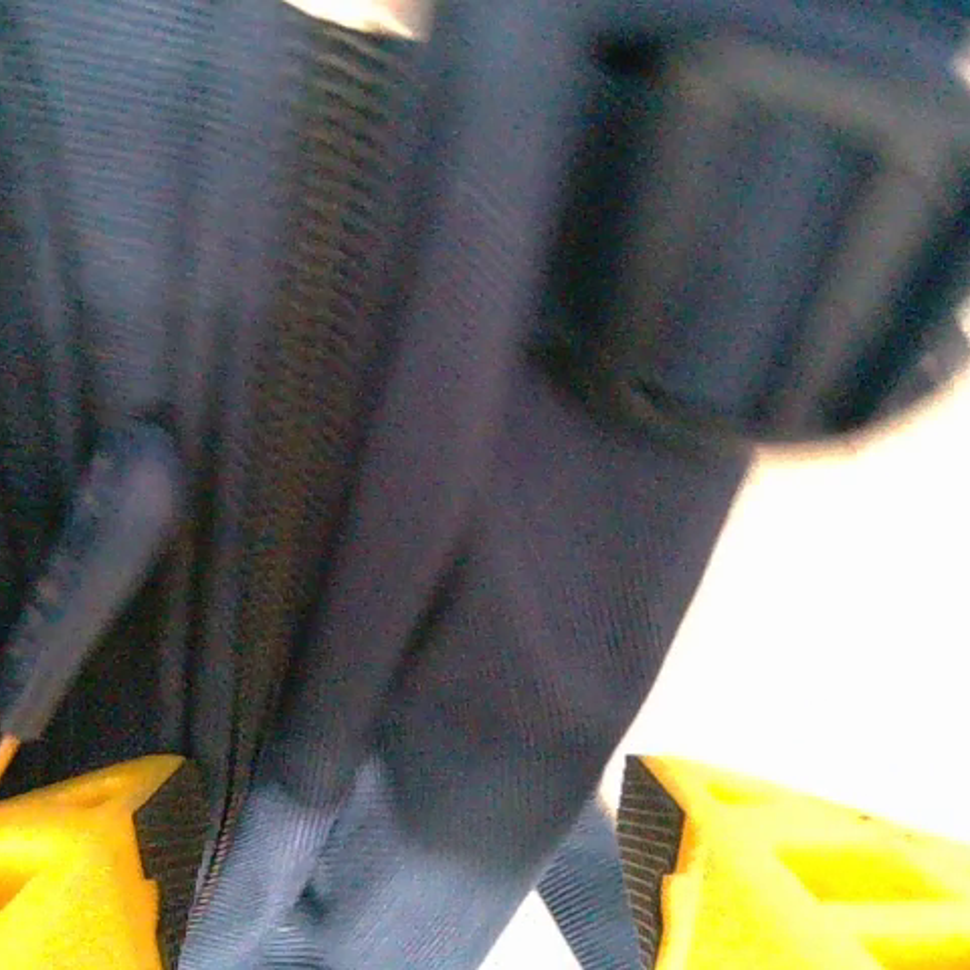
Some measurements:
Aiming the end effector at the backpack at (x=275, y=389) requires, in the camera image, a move up.
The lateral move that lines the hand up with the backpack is 14 mm to the left.
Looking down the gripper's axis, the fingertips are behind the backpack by 10 mm.
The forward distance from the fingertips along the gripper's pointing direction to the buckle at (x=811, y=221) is 23 mm.
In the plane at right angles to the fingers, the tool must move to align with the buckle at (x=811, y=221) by 44 mm to the right and 62 mm up.
